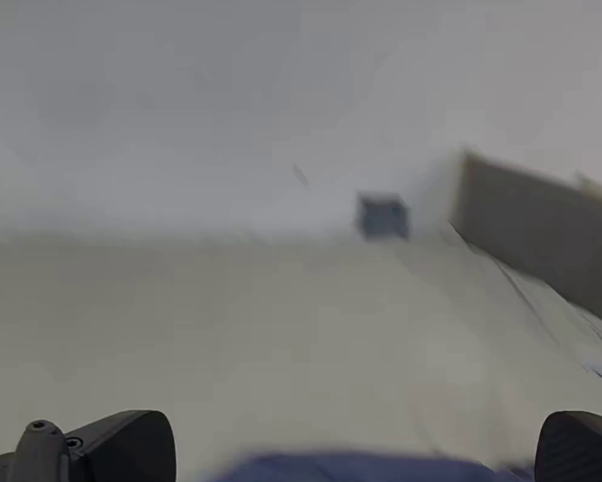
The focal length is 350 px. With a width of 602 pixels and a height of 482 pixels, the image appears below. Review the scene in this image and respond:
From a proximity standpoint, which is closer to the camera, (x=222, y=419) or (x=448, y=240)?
(x=222, y=419)

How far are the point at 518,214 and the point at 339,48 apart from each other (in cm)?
78.6

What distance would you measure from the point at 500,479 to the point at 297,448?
26.0 centimetres

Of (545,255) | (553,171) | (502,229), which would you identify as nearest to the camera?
(545,255)

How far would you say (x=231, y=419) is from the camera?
426mm

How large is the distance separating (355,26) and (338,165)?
0.489m

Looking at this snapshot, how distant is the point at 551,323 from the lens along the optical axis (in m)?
0.626

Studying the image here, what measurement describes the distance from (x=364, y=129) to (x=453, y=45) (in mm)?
498

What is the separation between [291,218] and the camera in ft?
3.939

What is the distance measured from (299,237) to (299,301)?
19.79 inches

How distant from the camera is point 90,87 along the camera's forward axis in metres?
0.932

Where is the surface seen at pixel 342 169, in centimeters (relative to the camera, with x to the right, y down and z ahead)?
(14.2, -24.9, 117.8)

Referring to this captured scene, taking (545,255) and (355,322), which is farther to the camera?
(545,255)

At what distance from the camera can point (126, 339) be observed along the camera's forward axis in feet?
1.854

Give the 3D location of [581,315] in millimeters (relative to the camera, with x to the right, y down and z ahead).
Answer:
(646, 176, 614)

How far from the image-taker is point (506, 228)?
0.956 meters

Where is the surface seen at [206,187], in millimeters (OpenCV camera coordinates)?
(-314, -175, 1112)

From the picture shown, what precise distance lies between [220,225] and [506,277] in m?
0.917

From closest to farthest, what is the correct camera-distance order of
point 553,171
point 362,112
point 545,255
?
point 545,255
point 362,112
point 553,171

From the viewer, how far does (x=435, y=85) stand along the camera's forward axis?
1.132m

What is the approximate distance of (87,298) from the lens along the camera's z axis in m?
0.673

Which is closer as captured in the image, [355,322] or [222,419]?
[222,419]

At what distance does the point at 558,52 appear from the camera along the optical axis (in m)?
1.156
